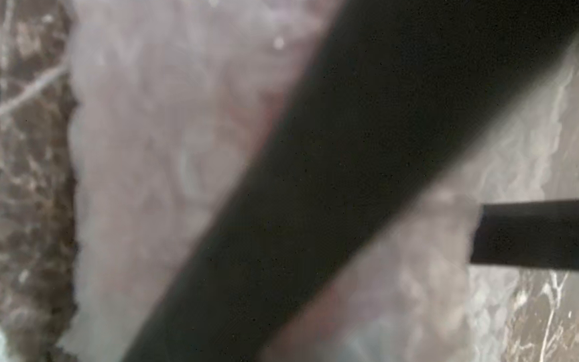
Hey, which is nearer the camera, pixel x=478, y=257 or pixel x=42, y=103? pixel x=42, y=103
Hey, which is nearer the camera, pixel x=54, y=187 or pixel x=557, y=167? pixel x=54, y=187
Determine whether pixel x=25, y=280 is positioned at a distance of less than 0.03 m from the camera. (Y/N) N
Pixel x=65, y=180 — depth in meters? 0.078 m
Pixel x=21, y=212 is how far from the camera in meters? 0.075 m
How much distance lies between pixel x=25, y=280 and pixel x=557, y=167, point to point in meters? 0.218 m
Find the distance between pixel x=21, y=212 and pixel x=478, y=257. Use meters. 0.089 m
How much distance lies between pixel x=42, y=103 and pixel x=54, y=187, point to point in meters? 0.014 m
